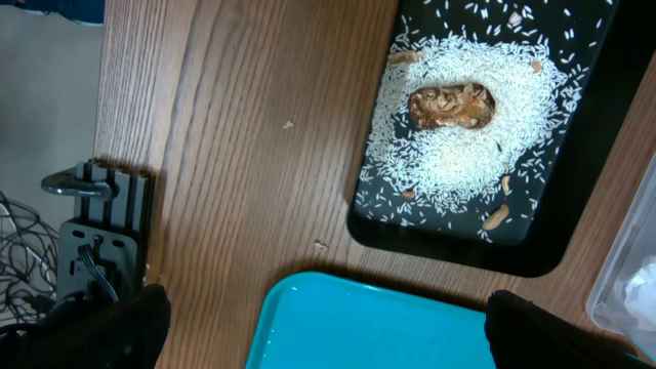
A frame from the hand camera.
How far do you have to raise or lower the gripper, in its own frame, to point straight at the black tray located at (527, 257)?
down by 12.2 centimeters
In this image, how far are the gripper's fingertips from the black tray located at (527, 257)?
28.1 centimeters
